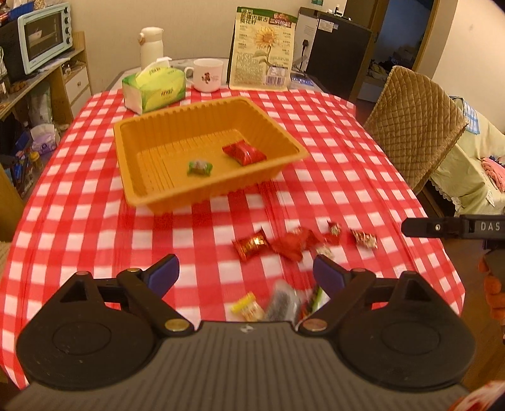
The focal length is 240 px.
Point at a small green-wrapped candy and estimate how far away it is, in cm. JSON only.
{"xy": [200, 167], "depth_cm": 37.9}
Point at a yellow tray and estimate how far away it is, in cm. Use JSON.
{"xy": [157, 144], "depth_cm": 41.9}
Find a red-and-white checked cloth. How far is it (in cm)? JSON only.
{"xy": [78, 221], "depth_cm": 29.3}
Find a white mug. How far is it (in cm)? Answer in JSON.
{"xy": [207, 70], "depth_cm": 55.3}
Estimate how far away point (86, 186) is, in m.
0.338
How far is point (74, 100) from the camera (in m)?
0.936
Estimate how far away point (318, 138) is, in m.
0.522
